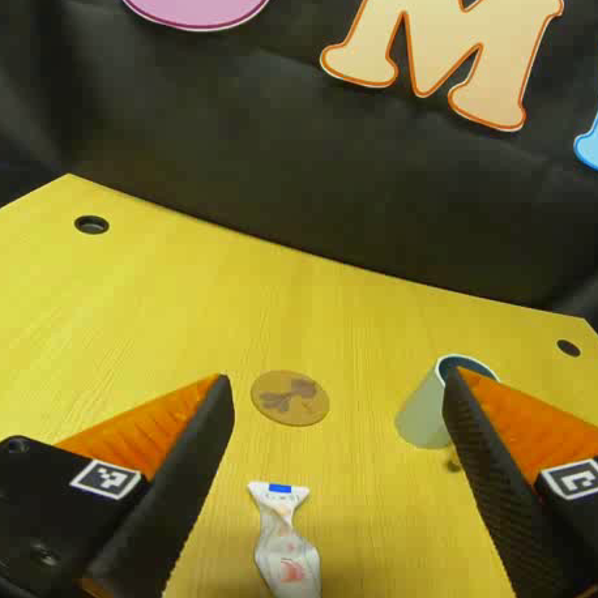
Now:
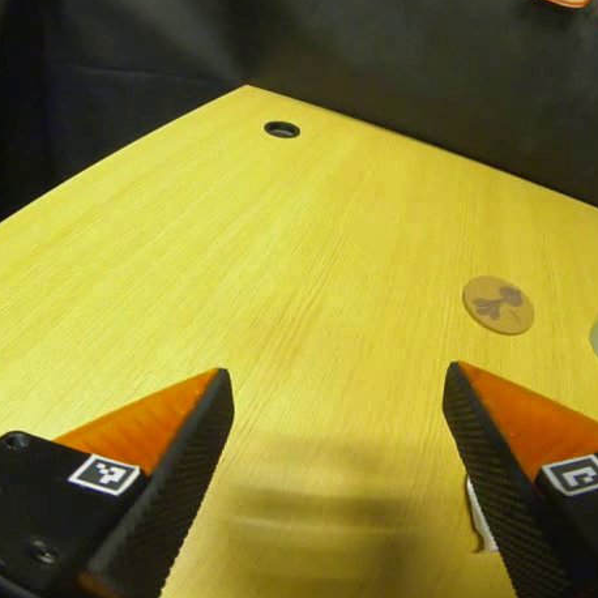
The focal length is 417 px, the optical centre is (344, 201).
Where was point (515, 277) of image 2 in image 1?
[311, 368]
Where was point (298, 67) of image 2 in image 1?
[112, 156]
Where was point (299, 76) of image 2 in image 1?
[114, 165]
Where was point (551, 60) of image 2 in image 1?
[356, 142]
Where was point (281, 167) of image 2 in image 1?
[83, 265]
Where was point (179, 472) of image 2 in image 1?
on the gripper
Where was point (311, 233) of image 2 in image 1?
[100, 333]
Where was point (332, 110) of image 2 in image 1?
[145, 200]
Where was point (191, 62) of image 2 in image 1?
[16, 148]
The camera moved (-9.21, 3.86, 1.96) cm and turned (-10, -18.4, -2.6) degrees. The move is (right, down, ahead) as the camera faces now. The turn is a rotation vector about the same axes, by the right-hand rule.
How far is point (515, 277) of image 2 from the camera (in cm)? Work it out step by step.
Match in image 1: (311, 368)
Lens distortion: too large to triangulate
Depth ≈ 44.0 cm
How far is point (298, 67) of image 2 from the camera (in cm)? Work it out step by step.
Match in image 1: (112, 156)
Lens distortion: too large to triangulate
Depth ≈ 64.7 cm
